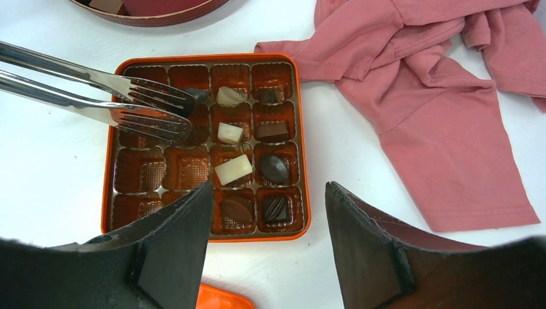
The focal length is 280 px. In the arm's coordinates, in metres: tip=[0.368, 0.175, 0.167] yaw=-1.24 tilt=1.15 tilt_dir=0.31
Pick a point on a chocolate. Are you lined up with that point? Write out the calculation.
Chocolate: at (273, 168)
Going straight down, the gripper lands at: (262, 207)
Gap right in the picture ≈ 0.012 m
Gap up in the picture ≈ 0.038 m
Picture right, in the arm's axes = (cos(yaw), sin(yaw)) = (cos(-1.24), sin(-1.24)) = (0.325, -0.946)
Picture up, in the arm's axes = (-sin(yaw), cos(yaw)) = (0.946, 0.325)
Move = gap right × picture right + gap up × picture up = 0.012 × (0.325, -0.946) + 0.038 × (0.946, 0.325) = (0.040, 0.001) m
Goal = tip + move = (0.368, 0.175) + (0.040, 0.001) = (0.408, 0.176) m
Length of the move = √(0.040² + 0.001²) = 0.040 m
Lined up (within 0.02 m)? 0.040 ≥ 0.02, so no
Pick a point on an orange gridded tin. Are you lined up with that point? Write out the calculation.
Orange gridded tin: at (154, 170)
Going straight down, the gripper lands at: (262, 207)
Gap right in the picture ≈ -0.111 m
Gap up in the picture ≈ 0.036 m
Picture right, in the arm's axes = (cos(yaw), sin(yaw)) = (cos(-1.24), sin(-1.24)) = (0.325, -0.946)
Picture up, in the arm's axes = (-sin(yaw), cos(yaw)) = (0.946, 0.325)
Move = gap right × picture right + gap up × picture up = -0.111 × (0.325, -0.946) + 0.036 × (0.946, 0.325) = (-0.002, 0.117) m
Goal = tip + move = (0.368, 0.175) + (-0.002, 0.117) = (0.366, 0.292) m
Length of the move = √((-0.002)² + 0.117²) = 0.117 m
Lined up (within 0.02 m)? 0.117 ≥ 0.02, so no
